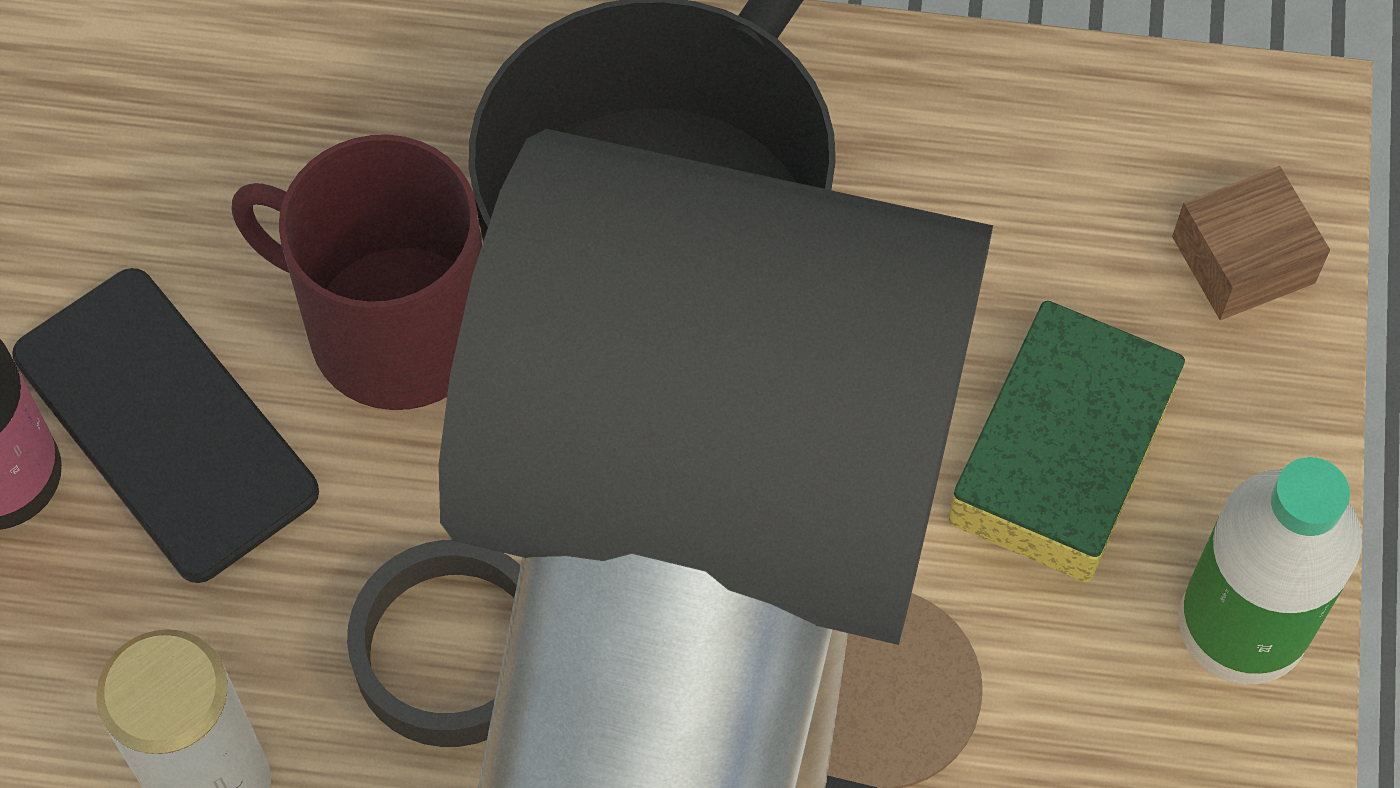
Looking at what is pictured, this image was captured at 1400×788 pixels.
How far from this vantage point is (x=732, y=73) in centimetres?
130.9

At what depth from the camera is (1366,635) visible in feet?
7.204

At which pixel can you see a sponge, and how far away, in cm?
(1065, 440), 123.8 cm

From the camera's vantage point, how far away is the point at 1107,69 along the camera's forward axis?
4.493 feet

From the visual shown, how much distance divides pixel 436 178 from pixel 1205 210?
1.216ft

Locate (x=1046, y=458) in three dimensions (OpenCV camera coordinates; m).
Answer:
(0.160, 0.030, 1.234)

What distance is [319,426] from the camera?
1281 mm

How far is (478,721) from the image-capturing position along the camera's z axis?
119.2 cm

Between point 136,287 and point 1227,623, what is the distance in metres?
0.544

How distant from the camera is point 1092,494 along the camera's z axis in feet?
4.022

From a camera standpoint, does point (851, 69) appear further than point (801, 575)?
Yes

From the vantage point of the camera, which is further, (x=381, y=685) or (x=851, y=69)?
(x=851, y=69)

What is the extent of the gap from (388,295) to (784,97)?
0.216 metres

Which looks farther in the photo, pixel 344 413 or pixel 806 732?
pixel 344 413

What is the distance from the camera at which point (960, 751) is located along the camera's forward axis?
1209 mm

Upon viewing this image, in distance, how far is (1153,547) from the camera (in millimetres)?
1255

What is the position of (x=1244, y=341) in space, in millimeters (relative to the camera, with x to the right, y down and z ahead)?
(265, -26, 1302)

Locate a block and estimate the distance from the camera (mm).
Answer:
[1250, 242], 1287 mm

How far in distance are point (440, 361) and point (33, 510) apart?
0.668 ft
